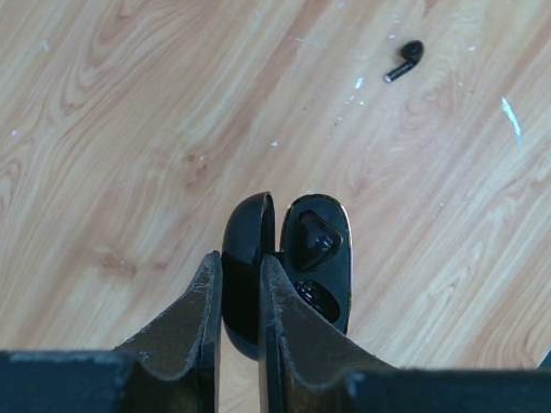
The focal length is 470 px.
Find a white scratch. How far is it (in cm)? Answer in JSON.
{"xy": [504, 104], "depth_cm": 31.5}
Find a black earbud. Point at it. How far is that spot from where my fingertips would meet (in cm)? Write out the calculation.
Where the fingertips would meet: at (243, 264), depth ≈ 14.9 cm
Black earbud: at (412, 50), depth ≈ 31.6 cm
Ahead = object depth − fingertip depth = 31.6 − 14.9 = 16.7 cm
Right of the fingertips ≈ 11.3 cm
Down from the fingertips ≈ -12.5 cm
Distance = √(ahead² + right² + down²) = √(16.7² + 11.3² + (-12.5)²) = 23.7 cm
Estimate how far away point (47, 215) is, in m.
0.33
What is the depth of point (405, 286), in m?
0.32
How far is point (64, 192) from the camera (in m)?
0.33
